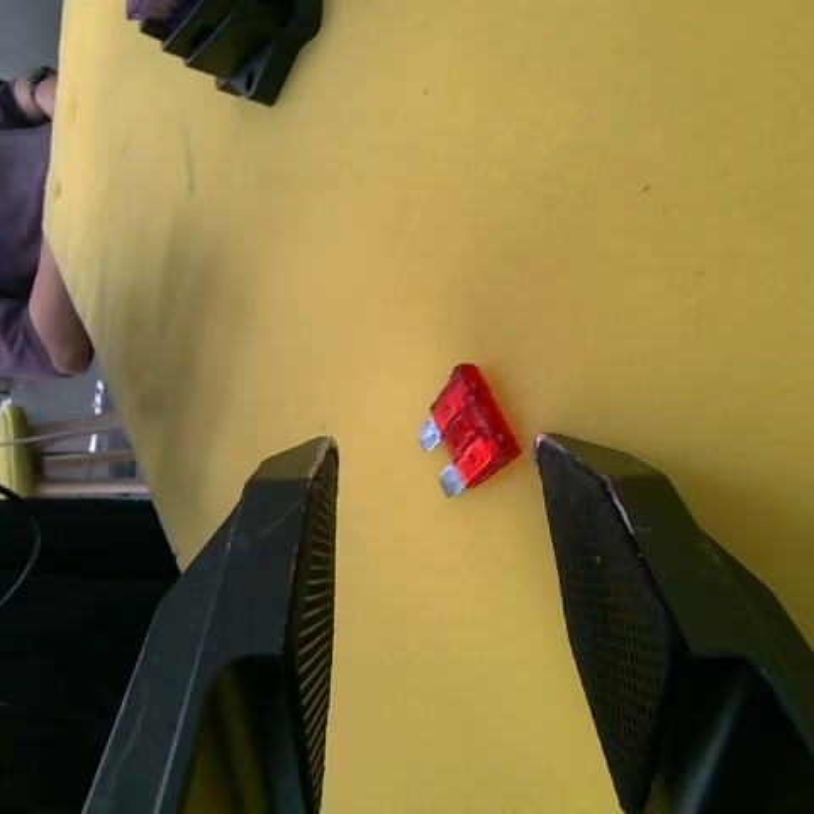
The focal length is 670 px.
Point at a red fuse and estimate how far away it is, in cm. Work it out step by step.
Position in the image: (473, 426)
Edge pixels: (443, 390), (487, 479)
Span in pixels = √((487 − 443)² + (479 − 390)²) = 99 px
Real span ≈ 1.9 cm
Distance = focal length × real span / span in pixels = 670 × 1.9 / 99 = 12.9 cm
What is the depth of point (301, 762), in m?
0.065
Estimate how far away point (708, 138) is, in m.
0.087
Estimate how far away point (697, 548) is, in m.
0.067
